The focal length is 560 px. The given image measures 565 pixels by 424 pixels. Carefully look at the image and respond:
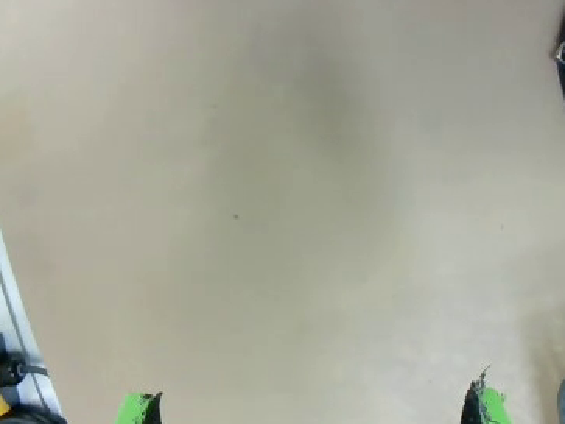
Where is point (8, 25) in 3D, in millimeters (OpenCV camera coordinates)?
(-184, -126, 334)

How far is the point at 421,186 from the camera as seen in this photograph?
312 mm

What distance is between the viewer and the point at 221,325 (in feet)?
1.060

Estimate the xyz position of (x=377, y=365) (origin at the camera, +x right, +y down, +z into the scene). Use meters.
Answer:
(0.055, 0.089, 0.315)

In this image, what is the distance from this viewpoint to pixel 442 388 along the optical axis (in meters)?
0.312

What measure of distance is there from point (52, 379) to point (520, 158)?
322 mm

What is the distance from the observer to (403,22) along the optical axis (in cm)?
31.1

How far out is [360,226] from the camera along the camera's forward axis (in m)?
0.315

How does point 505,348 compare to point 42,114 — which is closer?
point 505,348

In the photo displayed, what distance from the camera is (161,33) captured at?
0.324 meters

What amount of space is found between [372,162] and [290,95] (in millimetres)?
61

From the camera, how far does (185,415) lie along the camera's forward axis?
1.071ft

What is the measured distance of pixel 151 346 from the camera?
32.8 centimetres

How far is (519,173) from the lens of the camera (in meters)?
0.306

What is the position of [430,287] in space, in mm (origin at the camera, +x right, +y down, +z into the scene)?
(84, 43, 312)

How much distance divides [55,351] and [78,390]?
29 mm

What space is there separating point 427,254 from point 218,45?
0.171 m

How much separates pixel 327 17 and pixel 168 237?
0.158 meters

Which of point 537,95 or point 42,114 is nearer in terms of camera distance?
point 537,95

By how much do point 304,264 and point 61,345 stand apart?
0.538 feet
